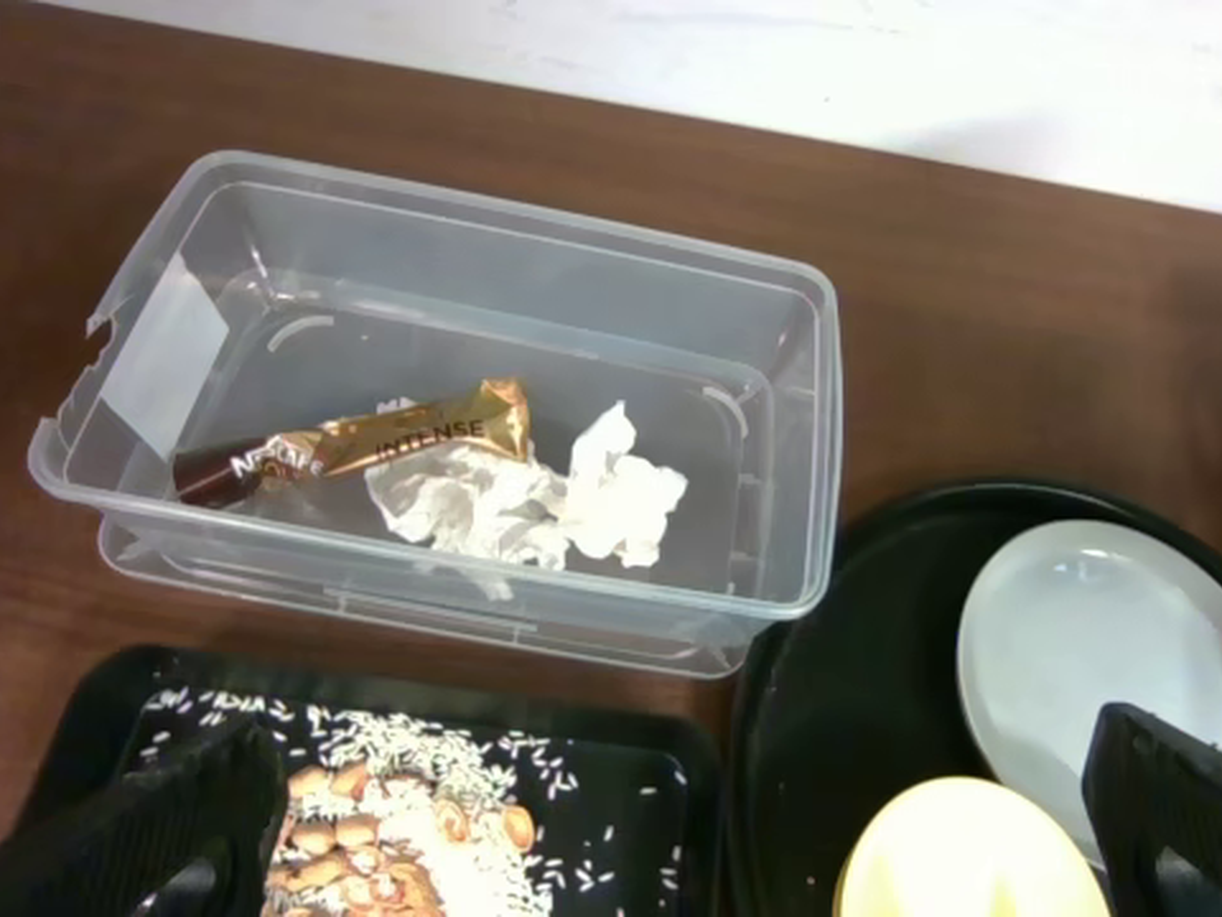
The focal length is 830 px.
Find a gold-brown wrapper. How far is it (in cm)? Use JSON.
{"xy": [482, 419], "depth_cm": 40.5}
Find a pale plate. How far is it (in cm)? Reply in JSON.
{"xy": [1101, 622], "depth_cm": 46.4}
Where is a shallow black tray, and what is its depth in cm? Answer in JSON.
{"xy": [630, 752], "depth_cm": 39.4}
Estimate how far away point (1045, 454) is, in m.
0.523
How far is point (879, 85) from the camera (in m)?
0.583
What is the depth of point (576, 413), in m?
0.474
